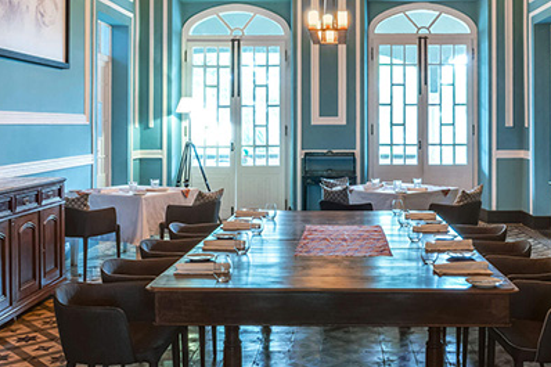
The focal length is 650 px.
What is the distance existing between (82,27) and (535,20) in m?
6.03

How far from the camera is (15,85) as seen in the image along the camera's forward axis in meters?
6.23

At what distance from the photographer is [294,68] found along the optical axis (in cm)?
993

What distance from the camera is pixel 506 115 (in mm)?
9536

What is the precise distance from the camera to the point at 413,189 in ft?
23.7

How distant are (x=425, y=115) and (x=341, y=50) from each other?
1.71 meters

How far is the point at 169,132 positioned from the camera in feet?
33.1

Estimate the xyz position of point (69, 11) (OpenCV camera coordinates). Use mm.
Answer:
(-2231, -1873, 7213)

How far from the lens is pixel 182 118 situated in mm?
10385

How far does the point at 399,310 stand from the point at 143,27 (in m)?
8.08

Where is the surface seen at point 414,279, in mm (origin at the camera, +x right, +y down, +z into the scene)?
(627, 430, 2904)

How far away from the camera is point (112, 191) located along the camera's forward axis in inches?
275

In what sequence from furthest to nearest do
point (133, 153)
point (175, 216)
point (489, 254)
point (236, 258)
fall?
point (133, 153), point (175, 216), point (489, 254), point (236, 258)

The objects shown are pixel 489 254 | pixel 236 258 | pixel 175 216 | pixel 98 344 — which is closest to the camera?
pixel 98 344

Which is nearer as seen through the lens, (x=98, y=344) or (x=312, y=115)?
(x=98, y=344)

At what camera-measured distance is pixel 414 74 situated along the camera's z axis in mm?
10133

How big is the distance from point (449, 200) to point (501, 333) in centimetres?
425

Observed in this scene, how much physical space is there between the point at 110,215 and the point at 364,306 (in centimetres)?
391

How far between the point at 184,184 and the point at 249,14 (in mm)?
2881

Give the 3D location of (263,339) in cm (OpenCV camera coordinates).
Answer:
(-8, 106, 446)

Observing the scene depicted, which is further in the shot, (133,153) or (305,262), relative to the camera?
(133,153)

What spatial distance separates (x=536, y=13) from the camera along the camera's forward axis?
878cm
